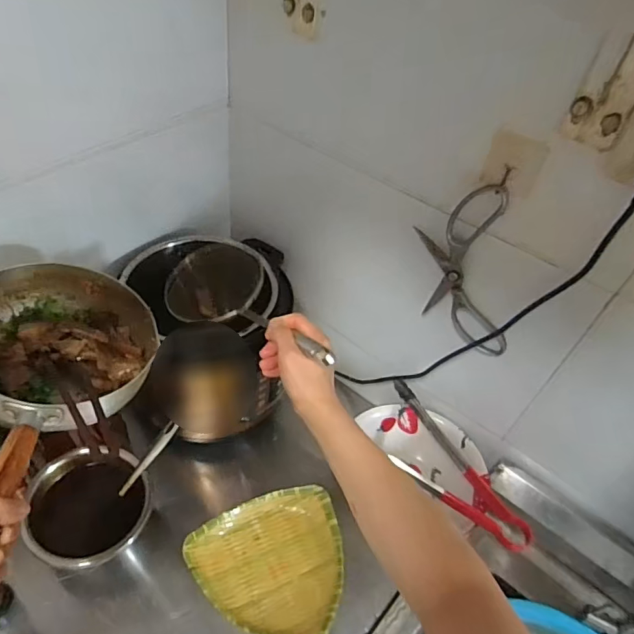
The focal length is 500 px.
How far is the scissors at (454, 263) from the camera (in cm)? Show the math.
Edge pixels: (505, 172), (502, 353)
True size parallel to the image plane ≈ 23.6 cm
Size in pixels = √((505 - 502)² + (353 - 172)²) = 181 px
Distance from the camera = focal length · true size / size in pixels = 500 · 23.6 / 181 = 65.2 cm
